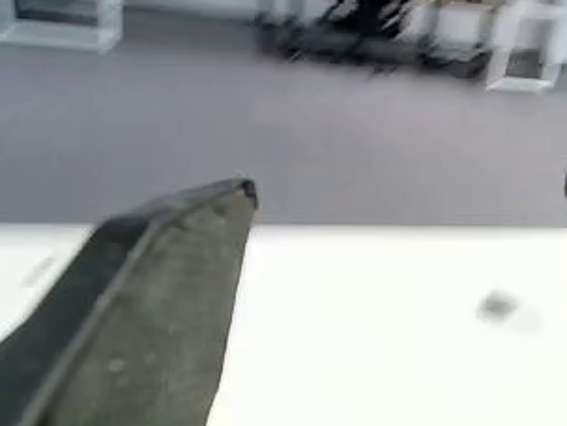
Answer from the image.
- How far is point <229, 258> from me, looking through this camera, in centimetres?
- 9.3 cm or so.
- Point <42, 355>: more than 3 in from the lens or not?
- No
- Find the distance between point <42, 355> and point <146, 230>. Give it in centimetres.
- Looks like 1.9 cm.
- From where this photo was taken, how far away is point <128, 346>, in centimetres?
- That's 6.6 cm.
